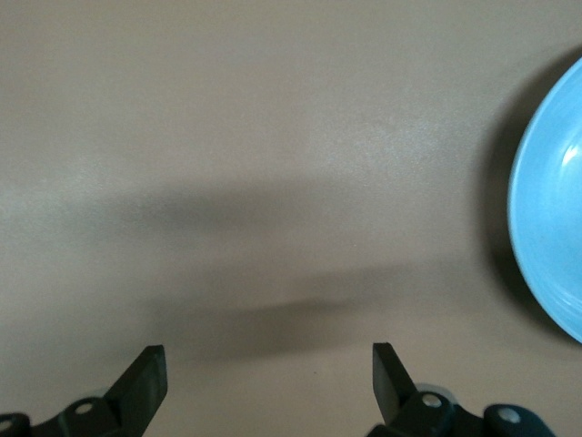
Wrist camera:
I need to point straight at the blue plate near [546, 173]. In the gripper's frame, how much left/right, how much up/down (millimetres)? It's 159 mm right and 82 mm up in the gripper's frame.
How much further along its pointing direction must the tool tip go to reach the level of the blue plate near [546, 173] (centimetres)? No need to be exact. Roughly 5 cm ahead of the tips.
